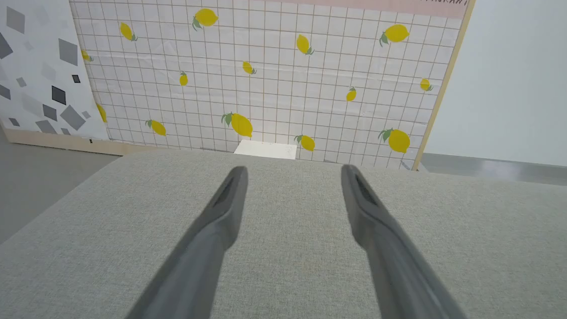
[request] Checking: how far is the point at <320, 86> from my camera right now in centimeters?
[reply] 84.4cm
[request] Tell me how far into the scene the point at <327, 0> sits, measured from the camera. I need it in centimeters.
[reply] 71.7cm
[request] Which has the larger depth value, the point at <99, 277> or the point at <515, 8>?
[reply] the point at <515, 8>
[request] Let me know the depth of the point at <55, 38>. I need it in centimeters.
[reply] 83.8cm
